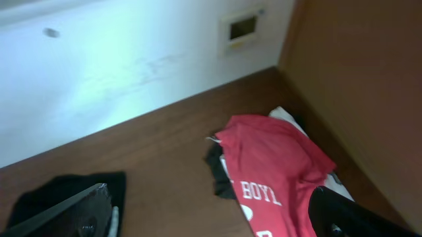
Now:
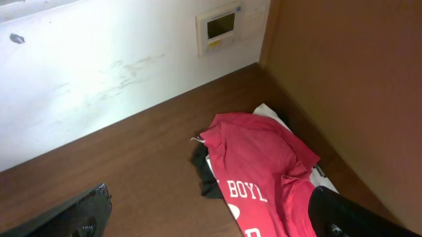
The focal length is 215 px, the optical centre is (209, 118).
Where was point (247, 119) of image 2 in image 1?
[263, 121]
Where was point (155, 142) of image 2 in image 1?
[170, 139]
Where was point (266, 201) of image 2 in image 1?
[279, 204]
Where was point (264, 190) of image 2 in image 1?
[278, 193]
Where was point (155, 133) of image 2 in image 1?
[170, 131]
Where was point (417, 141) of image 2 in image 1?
out of view
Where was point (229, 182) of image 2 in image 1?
[243, 183]
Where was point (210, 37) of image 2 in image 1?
[231, 38]
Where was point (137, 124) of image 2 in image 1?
[153, 120]
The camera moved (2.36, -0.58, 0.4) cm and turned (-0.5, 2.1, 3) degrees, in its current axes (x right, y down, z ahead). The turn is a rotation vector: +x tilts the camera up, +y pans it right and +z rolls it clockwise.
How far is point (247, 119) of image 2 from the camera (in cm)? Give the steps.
Match in image 1: (263, 121)
Lens distortion: small
Without the rotation = (263, 121) rotated by (0.5, -2.1, -3) degrees = (255, 117)
Shift in x = 255 - 247 = 8 px, too small to triangulate
Estimated depth ~ 64.3 cm
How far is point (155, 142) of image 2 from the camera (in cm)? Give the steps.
Match in image 1: (170, 139)
Lens distortion: small
Without the rotation = (170, 139) rotated by (0.5, -2.1, -3) degrees = (163, 139)
Shift in x = 163 - 155 = 8 px, too small to triangulate
Estimated depth ~ 63.1 cm
